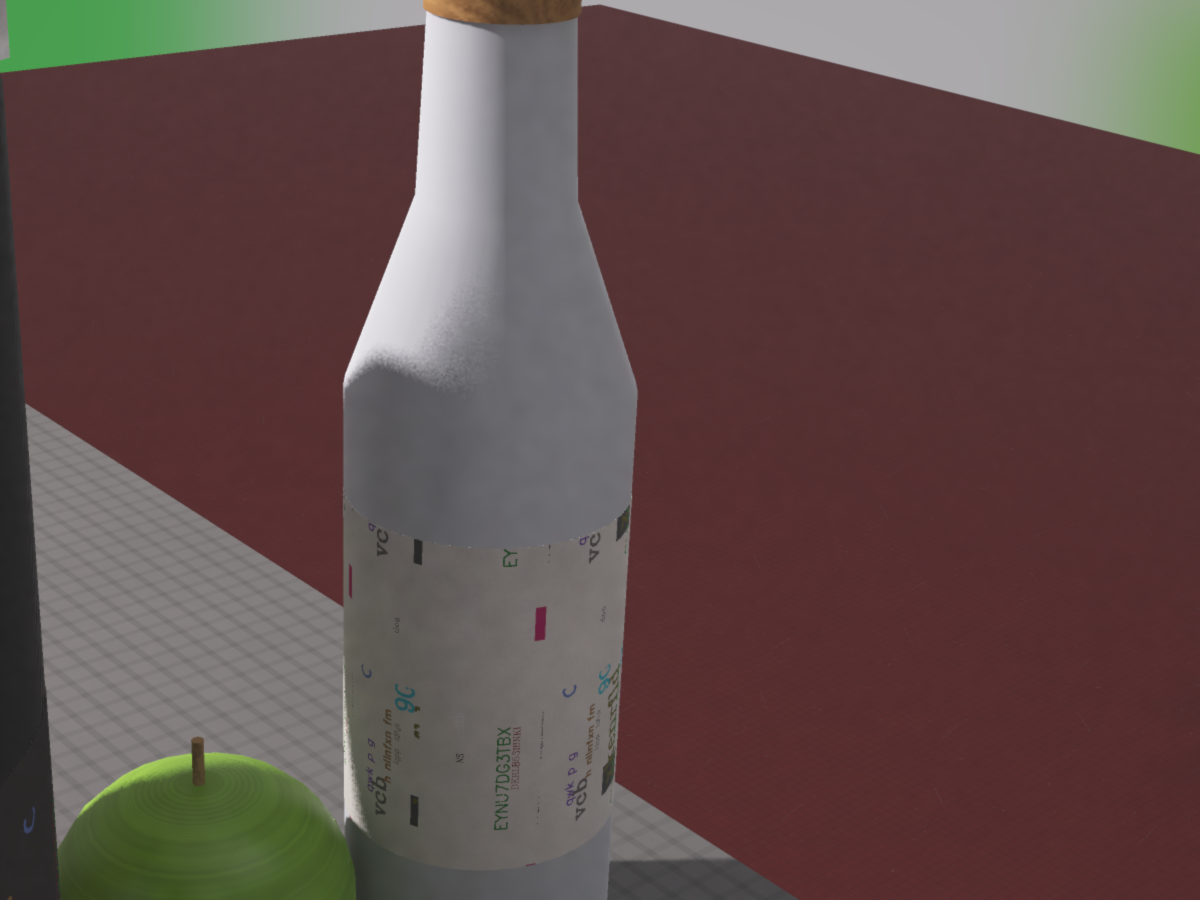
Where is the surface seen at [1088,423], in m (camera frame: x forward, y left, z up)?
(3.200, -0.794, 0.043)

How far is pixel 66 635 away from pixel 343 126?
14.129ft

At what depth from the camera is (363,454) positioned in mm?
390

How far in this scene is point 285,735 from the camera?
534mm

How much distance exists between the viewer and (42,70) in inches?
203.73

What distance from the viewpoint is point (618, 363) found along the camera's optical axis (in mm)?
392

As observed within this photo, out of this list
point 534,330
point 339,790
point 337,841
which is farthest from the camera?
point 339,790

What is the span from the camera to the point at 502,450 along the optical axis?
14.82 inches

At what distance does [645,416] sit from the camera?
313.4 cm

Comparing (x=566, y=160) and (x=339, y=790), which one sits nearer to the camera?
(x=566, y=160)

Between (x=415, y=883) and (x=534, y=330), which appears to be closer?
(x=534, y=330)

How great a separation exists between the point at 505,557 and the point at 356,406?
0.042 metres

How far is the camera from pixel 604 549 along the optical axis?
0.398 m

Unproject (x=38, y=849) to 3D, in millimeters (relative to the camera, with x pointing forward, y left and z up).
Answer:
(243, 69, -49)

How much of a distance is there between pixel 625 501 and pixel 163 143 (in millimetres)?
4326

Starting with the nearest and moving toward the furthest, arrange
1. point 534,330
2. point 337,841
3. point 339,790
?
1. point 534,330
2. point 337,841
3. point 339,790

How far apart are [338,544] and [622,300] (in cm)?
115.6

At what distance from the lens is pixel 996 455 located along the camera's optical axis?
3.056 m

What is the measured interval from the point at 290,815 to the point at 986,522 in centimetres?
249.7

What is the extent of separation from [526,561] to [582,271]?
0.058 meters

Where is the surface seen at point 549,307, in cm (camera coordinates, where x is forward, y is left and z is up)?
(37.7, 1.0, 2.7)

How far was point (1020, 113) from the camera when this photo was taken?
5.271 meters

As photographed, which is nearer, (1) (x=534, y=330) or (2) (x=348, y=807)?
(1) (x=534, y=330)
